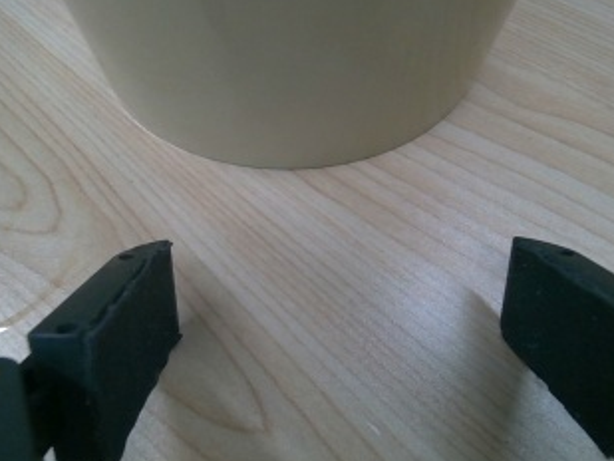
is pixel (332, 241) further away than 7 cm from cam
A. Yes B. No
A
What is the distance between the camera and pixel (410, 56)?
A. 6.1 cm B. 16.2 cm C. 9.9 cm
C
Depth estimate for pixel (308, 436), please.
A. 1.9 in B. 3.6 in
B
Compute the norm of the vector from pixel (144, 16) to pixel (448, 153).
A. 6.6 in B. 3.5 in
B
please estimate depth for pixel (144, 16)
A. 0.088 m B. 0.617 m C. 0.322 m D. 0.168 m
A
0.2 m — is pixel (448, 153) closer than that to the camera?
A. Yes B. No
A
